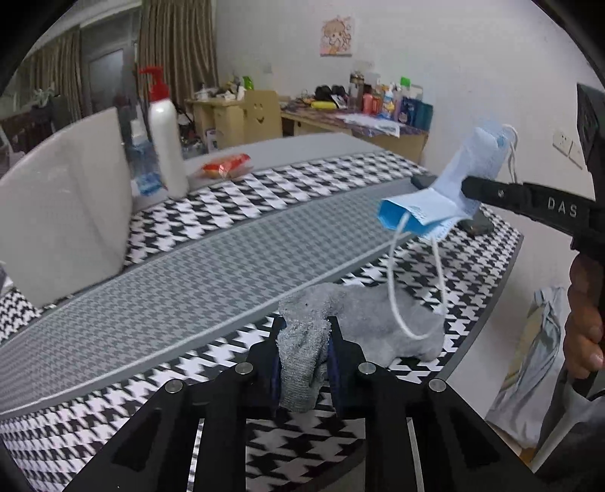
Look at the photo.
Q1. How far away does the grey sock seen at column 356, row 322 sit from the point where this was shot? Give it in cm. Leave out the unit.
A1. 14.4

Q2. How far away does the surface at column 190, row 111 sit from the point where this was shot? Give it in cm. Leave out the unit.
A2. 226.2

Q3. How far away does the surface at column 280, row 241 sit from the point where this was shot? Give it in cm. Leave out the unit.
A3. 23.3

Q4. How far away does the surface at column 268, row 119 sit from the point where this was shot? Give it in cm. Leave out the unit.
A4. 95.4

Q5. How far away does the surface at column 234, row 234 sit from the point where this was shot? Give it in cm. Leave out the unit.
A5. 23.8

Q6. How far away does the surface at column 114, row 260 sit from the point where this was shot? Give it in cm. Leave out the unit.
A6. 17.7

